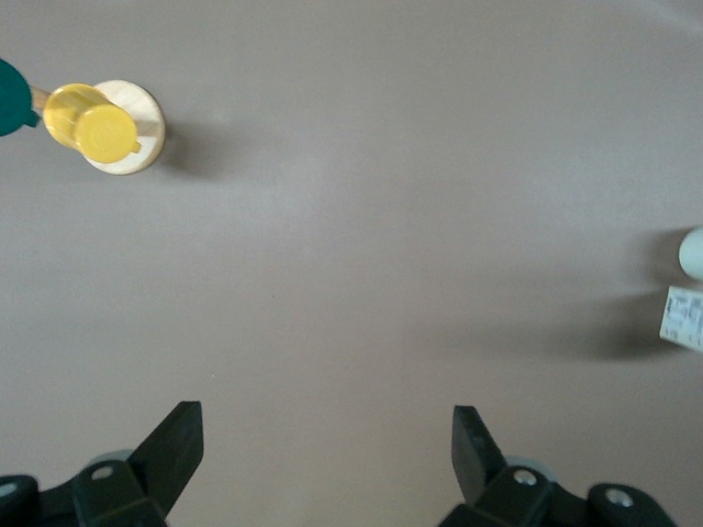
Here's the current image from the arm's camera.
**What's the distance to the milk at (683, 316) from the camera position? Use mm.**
Measured from the camera, the milk at (683, 316) is 547 millimeters away.

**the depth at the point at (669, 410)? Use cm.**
Along the camera's viewing axis, the point at (669, 410) is 60 centimeters out.

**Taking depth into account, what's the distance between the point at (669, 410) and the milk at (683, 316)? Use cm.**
Taking depth into account, the point at (669, 410) and the milk at (683, 316) are 15 centimeters apart.

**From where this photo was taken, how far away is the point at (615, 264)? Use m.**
The point at (615, 264) appears at a camera distance of 0.58 meters.

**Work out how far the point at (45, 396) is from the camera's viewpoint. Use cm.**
From the viewpoint of this photo, the point at (45, 396) is 66 centimeters away.

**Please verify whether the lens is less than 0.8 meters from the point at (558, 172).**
Yes.

